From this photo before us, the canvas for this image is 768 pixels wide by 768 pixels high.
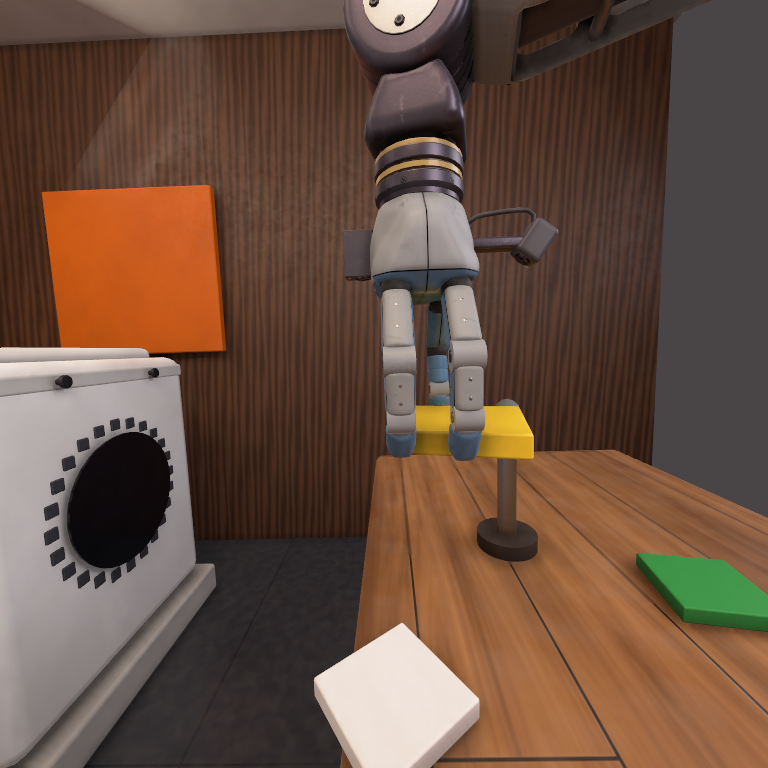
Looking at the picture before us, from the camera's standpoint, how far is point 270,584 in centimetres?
161.1

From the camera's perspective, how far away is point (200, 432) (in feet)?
6.40

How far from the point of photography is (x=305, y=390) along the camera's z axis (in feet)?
6.29

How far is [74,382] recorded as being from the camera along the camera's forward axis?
96.3cm

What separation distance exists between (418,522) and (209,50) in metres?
2.46

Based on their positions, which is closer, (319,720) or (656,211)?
(319,720)

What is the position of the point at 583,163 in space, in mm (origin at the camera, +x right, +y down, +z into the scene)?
(1034, -1142, 1773)

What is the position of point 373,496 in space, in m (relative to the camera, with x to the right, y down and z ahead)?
(-0.019, 0.207, 0.631)

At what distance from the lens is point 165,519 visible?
1.32 m

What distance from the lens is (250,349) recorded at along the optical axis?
189.7cm

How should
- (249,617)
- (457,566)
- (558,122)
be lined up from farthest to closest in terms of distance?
(558,122), (249,617), (457,566)

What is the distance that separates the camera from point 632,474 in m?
0.68

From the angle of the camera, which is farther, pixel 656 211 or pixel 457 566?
pixel 656 211

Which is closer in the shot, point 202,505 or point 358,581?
point 358,581

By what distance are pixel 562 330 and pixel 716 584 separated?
171.4 centimetres

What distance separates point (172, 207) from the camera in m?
1.76

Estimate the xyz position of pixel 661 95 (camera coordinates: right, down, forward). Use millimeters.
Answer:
(1406, -1462, 1734)

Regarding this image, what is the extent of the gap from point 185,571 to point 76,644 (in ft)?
1.66

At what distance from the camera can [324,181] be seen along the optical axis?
1.80m

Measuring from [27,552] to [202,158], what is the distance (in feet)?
6.13

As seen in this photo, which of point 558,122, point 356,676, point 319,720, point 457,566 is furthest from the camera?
point 558,122

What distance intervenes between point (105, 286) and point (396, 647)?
7.365 feet

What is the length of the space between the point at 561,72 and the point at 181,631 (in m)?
3.07
